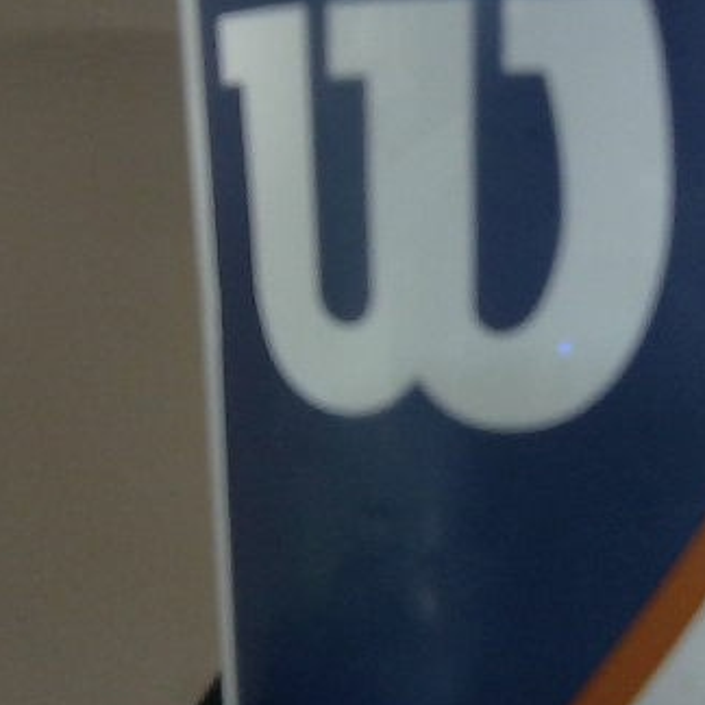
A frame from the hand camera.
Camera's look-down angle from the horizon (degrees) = 75°
